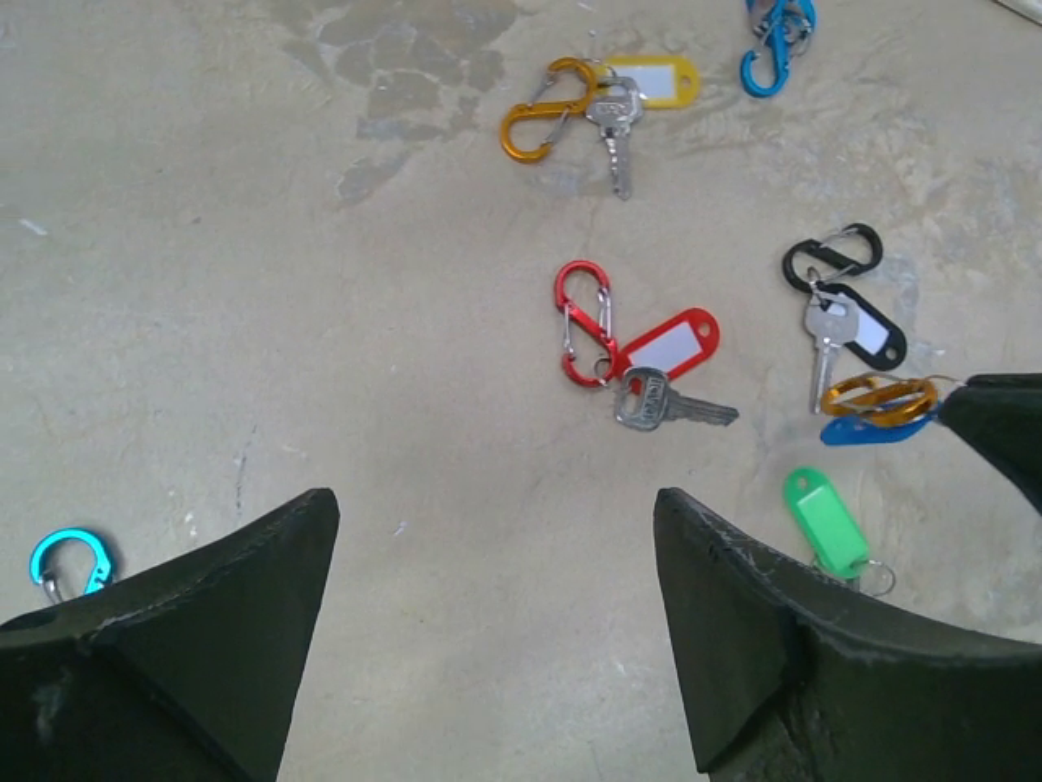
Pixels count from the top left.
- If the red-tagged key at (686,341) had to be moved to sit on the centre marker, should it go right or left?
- Left.
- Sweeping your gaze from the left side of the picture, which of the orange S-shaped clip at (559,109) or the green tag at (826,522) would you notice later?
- The green tag.
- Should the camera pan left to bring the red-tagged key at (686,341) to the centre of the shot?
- No.
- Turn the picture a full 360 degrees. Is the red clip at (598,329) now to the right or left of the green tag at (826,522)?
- Left.
